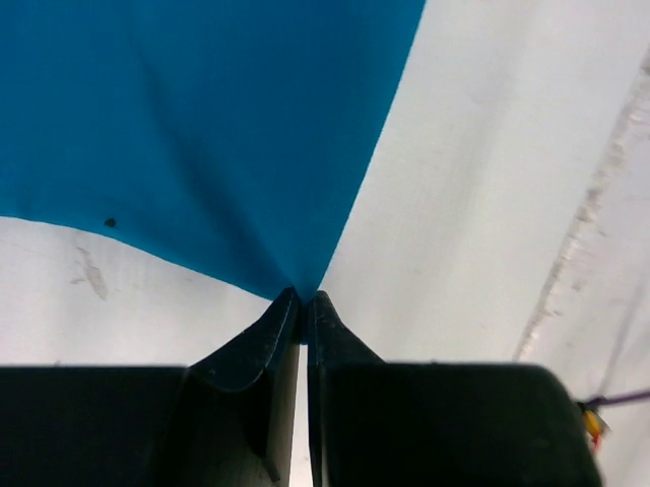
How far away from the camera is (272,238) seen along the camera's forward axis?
0.201 m

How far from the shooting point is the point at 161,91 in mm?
168

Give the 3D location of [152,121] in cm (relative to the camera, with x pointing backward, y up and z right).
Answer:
(-17.1, 5.6, -7.3)

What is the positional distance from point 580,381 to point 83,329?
1.216 ft

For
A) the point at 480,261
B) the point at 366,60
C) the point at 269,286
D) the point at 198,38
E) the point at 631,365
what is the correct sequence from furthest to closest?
the point at 631,365 > the point at 480,261 > the point at 269,286 > the point at 366,60 > the point at 198,38

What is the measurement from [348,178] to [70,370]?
0.183 m

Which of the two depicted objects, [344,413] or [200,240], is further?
[200,240]

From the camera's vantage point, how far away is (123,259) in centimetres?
19.7

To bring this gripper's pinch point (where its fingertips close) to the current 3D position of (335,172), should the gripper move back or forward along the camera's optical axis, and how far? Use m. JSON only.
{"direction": "forward", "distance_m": 0.053}

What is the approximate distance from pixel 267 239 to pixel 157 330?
0.080 m

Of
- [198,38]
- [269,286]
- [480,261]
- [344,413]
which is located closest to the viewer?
[344,413]

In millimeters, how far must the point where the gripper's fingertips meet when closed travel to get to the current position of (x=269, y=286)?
61

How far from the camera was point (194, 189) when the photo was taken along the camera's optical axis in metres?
0.185

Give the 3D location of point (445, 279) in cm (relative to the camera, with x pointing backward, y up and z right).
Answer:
(-25.4, -1.9, 8.0)

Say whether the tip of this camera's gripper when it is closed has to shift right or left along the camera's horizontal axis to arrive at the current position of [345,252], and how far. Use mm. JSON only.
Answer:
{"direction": "right", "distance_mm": 20}

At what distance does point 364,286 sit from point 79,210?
0.505 ft

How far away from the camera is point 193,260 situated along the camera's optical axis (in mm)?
198

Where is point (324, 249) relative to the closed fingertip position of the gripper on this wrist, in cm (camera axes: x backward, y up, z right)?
(-6.8, 1.7, 0.8)

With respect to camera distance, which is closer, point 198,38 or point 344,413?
point 344,413

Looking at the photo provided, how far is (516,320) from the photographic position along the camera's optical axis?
284 mm

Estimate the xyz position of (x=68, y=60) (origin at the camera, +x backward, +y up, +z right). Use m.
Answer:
(-0.156, 0.076, -0.100)

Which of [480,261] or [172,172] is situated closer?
[172,172]

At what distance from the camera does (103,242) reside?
19.2 centimetres

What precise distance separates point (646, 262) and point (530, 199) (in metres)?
0.132

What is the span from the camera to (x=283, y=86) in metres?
0.181

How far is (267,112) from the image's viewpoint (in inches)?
7.22

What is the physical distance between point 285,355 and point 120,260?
14.7 centimetres
